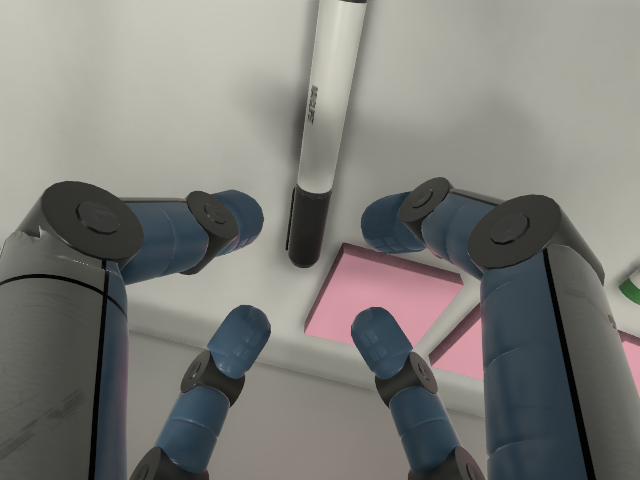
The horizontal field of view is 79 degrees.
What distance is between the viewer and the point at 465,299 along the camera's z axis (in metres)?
0.25

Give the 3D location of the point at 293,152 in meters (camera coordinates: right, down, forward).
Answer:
(-0.013, -0.042, 0.186)

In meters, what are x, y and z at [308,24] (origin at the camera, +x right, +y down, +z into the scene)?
(-0.005, -0.085, 0.152)

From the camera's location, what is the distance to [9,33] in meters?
0.16

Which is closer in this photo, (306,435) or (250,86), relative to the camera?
(250,86)

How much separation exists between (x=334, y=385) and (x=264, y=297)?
0.11 m

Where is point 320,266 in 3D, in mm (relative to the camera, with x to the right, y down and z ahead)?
(0, 16, 233)

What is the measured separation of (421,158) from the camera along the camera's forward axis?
0.19 m

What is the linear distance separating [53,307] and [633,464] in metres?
0.07

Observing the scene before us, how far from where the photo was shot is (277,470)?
243 millimetres

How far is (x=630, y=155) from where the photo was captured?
18.4cm

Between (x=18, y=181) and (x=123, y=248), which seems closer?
(x=123, y=248)

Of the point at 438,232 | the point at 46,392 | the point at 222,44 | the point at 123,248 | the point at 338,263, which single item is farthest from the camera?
the point at 338,263

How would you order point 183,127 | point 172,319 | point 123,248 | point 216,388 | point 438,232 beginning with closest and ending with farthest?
1. point 123,248
2. point 438,232
3. point 216,388
4. point 183,127
5. point 172,319

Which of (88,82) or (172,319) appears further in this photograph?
(172,319)

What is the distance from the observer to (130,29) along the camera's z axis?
15.4 centimetres

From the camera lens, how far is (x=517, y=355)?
0.174 feet

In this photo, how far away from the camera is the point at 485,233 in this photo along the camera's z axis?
7.5 cm

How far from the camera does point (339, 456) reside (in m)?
0.27

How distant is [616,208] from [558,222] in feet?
0.60

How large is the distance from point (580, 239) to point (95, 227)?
84mm

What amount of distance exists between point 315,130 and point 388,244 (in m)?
0.07

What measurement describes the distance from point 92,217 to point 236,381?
8.8 cm
